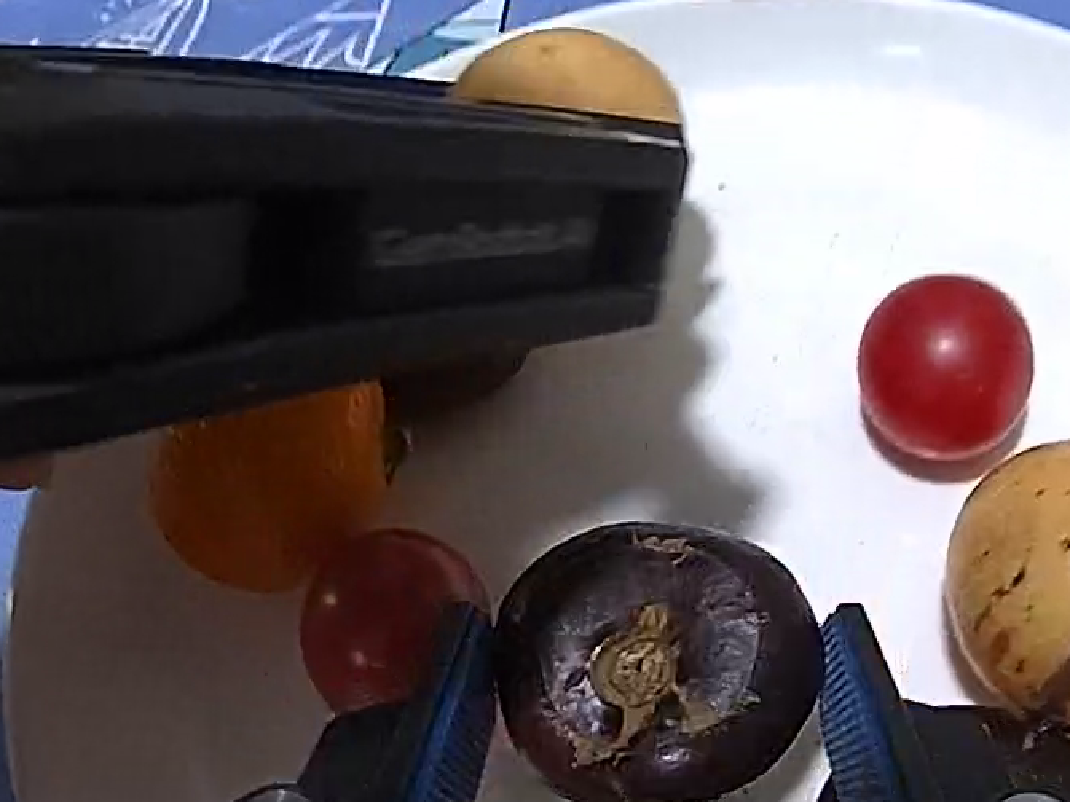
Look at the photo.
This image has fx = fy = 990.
Hey, how wide's the tomato at [941, 349] (centimeters)? Roughly is fine.
3 centimeters
What is the depth value of the dark purple fruit at [657, 659] (centimeters)? Roughly is fine.
12 centimeters
how far away is the tomato at [941, 349] from the camera in this shot
Use centimeters. Roughly is fine.
15 centimeters
